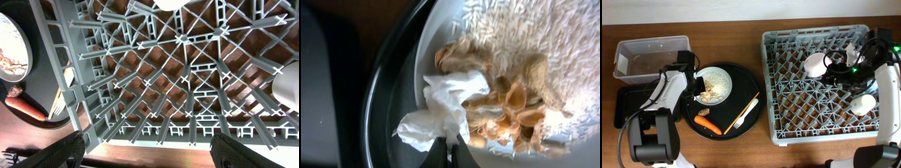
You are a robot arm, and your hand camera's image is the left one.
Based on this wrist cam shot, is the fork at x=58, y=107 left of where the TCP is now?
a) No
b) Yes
b
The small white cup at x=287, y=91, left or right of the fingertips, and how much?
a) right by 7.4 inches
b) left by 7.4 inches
a
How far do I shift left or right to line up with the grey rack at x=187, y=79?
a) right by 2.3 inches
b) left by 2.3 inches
a
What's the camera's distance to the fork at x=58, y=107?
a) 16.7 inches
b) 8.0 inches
a
